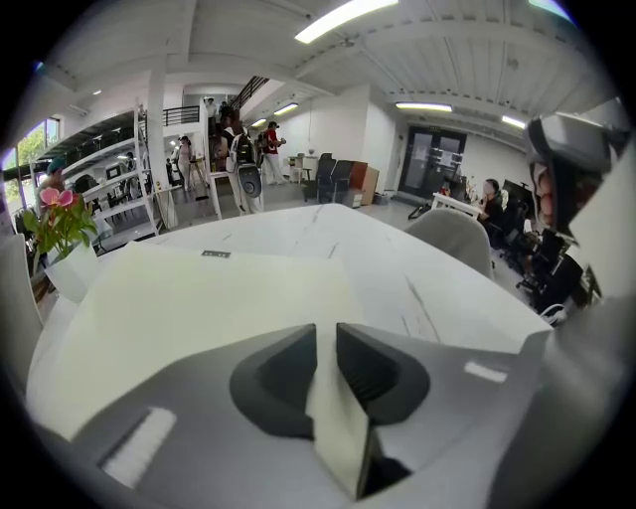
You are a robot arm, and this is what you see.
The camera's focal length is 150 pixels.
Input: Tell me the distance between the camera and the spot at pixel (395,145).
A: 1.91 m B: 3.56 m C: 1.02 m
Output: B
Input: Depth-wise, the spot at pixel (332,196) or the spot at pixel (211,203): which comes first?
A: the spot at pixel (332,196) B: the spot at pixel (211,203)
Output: B
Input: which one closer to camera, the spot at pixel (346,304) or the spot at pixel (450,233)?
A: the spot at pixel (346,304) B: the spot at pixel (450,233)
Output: A
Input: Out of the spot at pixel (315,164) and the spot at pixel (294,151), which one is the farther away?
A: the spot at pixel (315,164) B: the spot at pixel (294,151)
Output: B
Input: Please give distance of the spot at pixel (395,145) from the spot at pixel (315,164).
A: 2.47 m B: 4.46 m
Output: A
